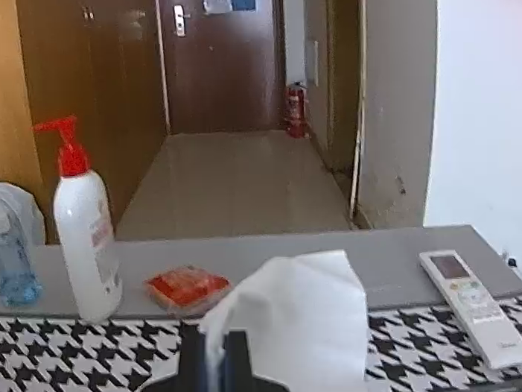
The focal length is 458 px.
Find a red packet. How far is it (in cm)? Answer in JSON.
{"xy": [188, 288], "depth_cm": 44.2}
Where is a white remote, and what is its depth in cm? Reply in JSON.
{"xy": [472, 307], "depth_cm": 38.1}
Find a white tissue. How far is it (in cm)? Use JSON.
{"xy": [308, 314], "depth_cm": 12.5}
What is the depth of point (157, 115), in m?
3.51
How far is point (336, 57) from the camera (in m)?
2.54
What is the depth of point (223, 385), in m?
0.10
